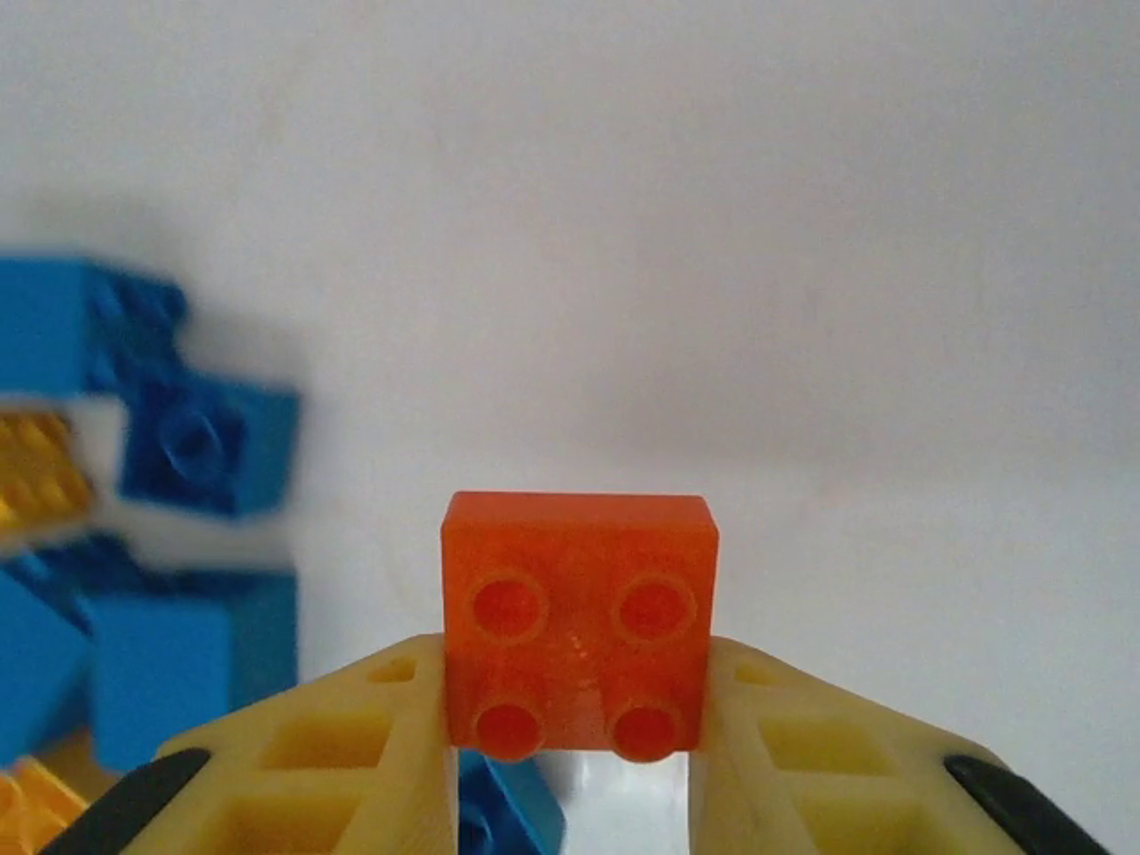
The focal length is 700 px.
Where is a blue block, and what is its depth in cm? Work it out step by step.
Pixel: (84, 325)
Edge pixels: (91, 391), (94, 261)
Span in the image = sqrt((94 - 91)^2 + (391 - 261)^2) = 130 px
Real span: about 2.8 cm
Distance from the camera = focal length * real span / span in the image = 700 * 2.8 / 130 = 15.1 cm
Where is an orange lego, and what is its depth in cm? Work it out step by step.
Pixel: (576, 595)
Edge pixels: (446, 625), (709, 629)
Span in the image = sqrt((709 - 446)^2 + (629 - 625)^2) = 263 px
Real span: about 3.1 cm
Distance from the camera = focal length * real span / span in the image = 700 * 3.1 / 263 = 8.3 cm
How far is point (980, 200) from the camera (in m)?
0.158
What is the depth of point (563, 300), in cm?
16.9
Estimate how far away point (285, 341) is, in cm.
17.7
